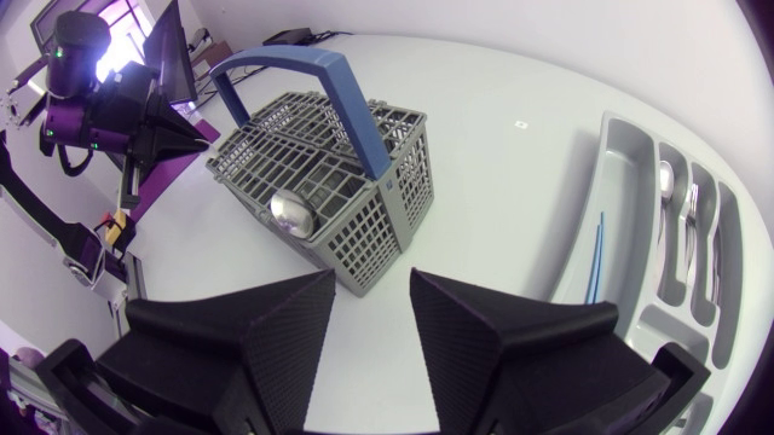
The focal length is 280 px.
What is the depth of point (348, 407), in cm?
19.8
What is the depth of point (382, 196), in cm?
20.7
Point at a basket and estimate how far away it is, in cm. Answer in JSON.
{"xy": [292, 150], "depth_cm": 24.1}
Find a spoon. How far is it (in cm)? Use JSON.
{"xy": [292, 209], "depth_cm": 17.0}
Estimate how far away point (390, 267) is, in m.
0.28
